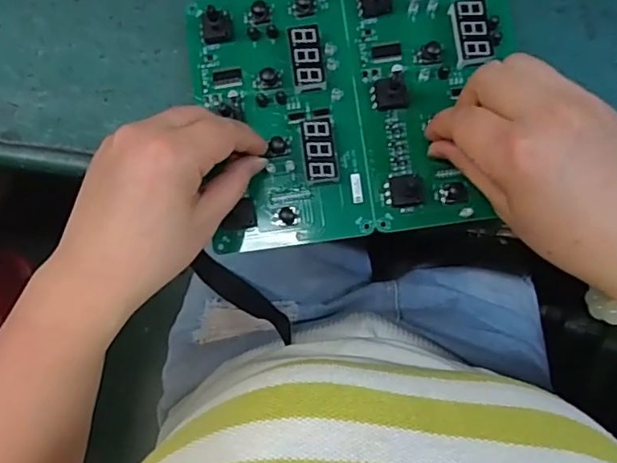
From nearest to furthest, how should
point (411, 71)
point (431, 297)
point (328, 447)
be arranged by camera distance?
1. point (328, 447)
2. point (411, 71)
3. point (431, 297)

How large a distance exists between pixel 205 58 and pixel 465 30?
0.162m

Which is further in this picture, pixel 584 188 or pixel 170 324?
pixel 170 324

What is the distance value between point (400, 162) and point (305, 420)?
0.588 ft

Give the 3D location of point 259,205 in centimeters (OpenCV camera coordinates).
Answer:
(-3.1, -1.6, 34.0)

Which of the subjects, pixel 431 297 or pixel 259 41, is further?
pixel 431 297

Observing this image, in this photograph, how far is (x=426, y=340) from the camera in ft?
1.522

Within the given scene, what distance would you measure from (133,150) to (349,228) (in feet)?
0.462

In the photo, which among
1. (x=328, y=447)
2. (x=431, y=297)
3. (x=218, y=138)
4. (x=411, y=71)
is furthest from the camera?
(x=431, y=297)

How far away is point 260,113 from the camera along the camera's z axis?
349 mm

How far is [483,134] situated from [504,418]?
0.132 m

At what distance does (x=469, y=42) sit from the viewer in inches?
13.41

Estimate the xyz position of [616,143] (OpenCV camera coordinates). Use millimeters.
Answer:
(144, -41, 266)

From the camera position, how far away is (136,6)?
14.51 inches

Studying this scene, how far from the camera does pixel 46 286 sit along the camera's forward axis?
10.47 inches

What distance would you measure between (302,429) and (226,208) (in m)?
0.132

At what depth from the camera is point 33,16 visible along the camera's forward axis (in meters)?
0.366

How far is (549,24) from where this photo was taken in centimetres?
36.5

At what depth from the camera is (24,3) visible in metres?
0.365

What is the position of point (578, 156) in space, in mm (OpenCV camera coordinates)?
(122, -34, 257)

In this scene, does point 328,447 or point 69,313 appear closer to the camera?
point 328,447

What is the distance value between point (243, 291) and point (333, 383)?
253 millimetres

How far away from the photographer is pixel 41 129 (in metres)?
0.366
